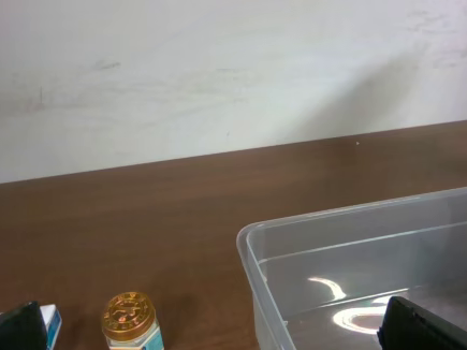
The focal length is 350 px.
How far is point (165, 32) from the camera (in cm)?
53.1
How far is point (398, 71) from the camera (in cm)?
63.1
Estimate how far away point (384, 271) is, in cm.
30.3
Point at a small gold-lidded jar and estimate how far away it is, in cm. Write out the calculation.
Pixel: (131, 327)
Endpoints: (106, 338), (157, 326)
Size in pixels = √((157 − 106)² + (338 − 326)²) = 52 px
Real size ≈ 3.7 cm
Depth = focal length × real size / size in pixels = 350 × 3.7 / 52 = 24.9 cm
